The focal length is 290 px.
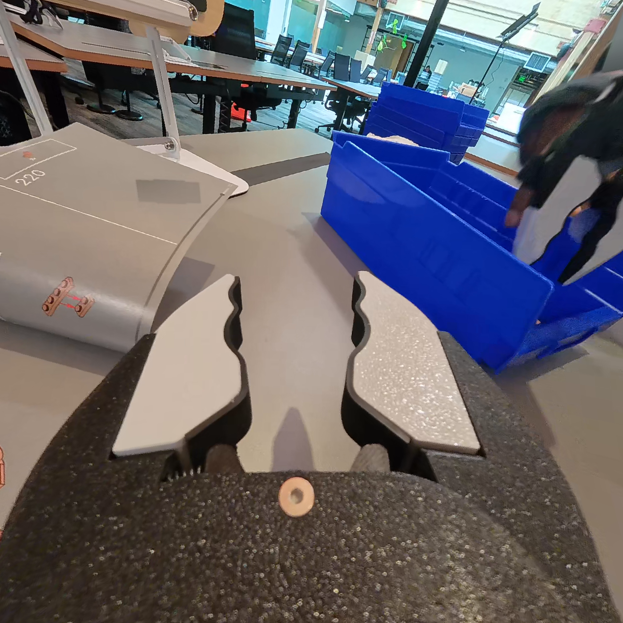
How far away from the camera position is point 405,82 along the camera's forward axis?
134.3cm

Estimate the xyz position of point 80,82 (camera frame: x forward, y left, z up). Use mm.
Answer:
(2883, 2473, 2445)

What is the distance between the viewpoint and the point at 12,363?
151mm

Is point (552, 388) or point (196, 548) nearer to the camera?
point (196, 548)

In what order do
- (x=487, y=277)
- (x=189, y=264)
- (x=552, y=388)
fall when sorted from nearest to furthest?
(x=487, y=277) < (x=189, y=264) < (x=552, y=388)

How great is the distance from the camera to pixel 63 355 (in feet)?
0.531

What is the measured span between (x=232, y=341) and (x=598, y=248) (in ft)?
0.983

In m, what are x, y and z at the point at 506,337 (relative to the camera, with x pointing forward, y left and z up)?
(0.211, -0.134, -0.017)

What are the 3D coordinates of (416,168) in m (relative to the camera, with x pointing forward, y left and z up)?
(0.425, -0.151, 0.211)

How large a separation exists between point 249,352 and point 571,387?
0.297 meters

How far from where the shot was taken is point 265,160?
50.5 centimetres

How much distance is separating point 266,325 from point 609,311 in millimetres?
340

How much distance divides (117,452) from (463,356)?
3.48 inches

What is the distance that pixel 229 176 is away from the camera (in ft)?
1.324

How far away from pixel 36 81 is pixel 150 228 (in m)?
1.749

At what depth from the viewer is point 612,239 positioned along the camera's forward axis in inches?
9.38

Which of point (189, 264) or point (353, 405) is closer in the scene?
point (353, 405)

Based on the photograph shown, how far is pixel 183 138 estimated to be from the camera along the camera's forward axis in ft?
1.540

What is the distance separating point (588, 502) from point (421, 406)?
0.225 meters

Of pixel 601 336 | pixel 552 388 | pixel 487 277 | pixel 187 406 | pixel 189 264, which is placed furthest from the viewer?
pixel 601 336

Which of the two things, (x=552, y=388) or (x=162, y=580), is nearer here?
(x=162, y=580)

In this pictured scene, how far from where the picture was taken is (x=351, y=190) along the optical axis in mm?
326

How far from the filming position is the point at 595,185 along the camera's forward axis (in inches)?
8.68
